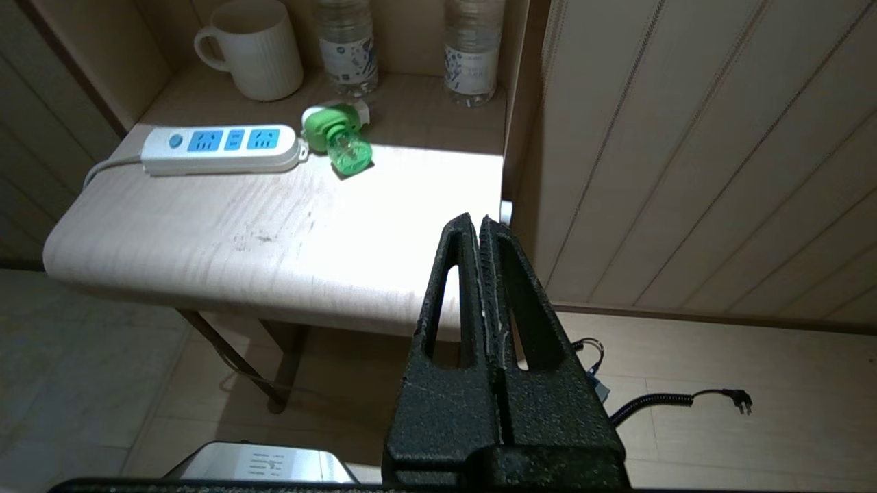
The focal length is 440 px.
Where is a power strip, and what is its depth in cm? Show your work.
Location: (242, 148)
Endpoints: (223, 126), (224, 172)
Size in the image = sqrt((224 - 223)**2 + (172 - 126)**2) = 46 px
Physical size ~ 5.7 cm
Distance = focal length * physical size / size in the image = 440 * 5.7 / 46 = 54.5 cm
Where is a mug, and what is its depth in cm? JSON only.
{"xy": [251, 28], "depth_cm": 54.1}
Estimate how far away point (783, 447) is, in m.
1.03
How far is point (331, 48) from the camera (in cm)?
51.0
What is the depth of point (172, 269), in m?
0.45
